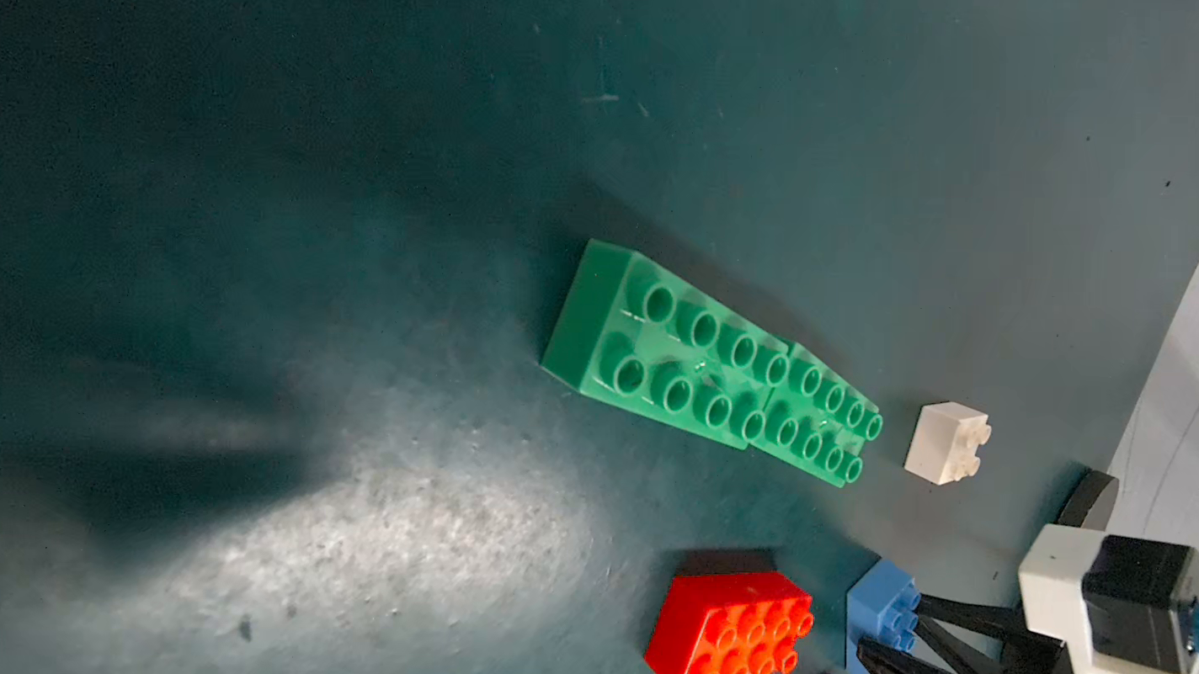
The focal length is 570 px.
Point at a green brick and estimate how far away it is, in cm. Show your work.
Pixel: (651, 347)
Edge pixels: (645, 415), (694, 289)
Apparent span = √((694 − 645)² + (415 − 289)²) = 135 px
Actual span ≈ 3.0 cm
Distance = focal length × actual span ÷ apparent span = 570 × 3.0 ÷ 135 = 12.7 cm
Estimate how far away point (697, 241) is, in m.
0.152
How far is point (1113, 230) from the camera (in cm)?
36.0
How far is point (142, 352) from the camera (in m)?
0.089
